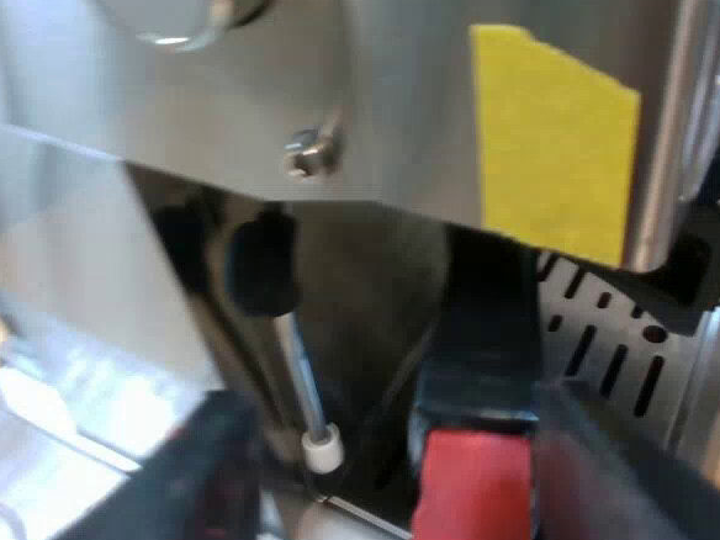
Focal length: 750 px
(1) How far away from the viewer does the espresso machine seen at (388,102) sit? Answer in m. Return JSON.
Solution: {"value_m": 0.136}
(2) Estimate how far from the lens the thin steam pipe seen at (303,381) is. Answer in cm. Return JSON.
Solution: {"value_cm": 24.6}
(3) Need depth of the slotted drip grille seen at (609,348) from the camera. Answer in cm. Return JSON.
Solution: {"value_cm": 33.3}
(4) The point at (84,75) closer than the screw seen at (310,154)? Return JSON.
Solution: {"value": false}
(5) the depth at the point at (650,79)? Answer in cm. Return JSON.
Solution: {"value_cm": 10.7}
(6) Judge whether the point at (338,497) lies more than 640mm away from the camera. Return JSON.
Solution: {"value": false}
